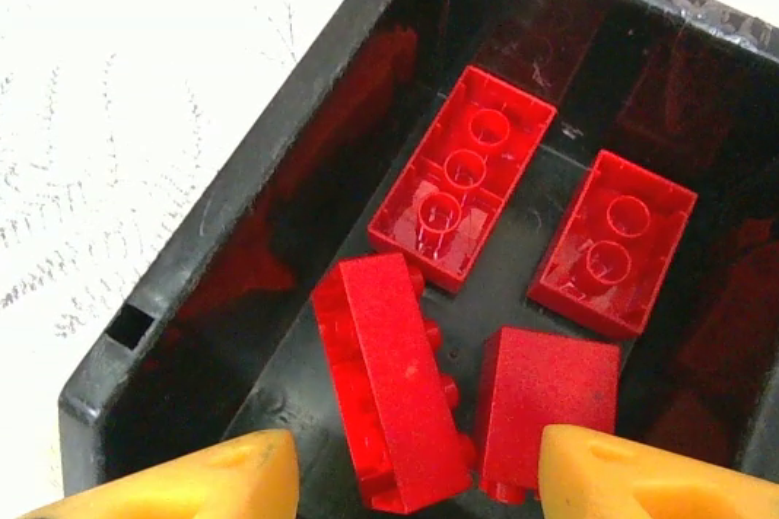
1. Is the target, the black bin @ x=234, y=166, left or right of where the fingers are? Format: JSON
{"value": "left"}
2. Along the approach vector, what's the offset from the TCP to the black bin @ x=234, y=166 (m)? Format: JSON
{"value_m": 0.039}
